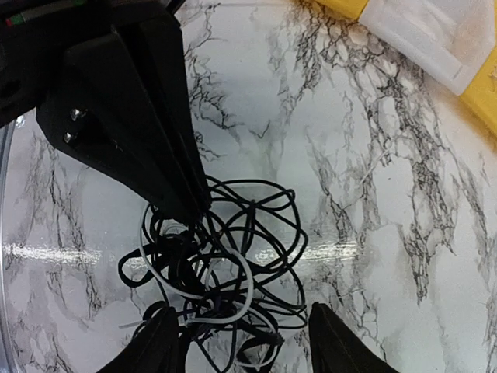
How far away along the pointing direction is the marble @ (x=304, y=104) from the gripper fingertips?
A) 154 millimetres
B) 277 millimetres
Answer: A
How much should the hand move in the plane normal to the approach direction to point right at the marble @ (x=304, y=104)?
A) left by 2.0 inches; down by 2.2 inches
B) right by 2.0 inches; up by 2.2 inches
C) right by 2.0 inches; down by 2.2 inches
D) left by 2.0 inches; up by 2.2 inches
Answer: B
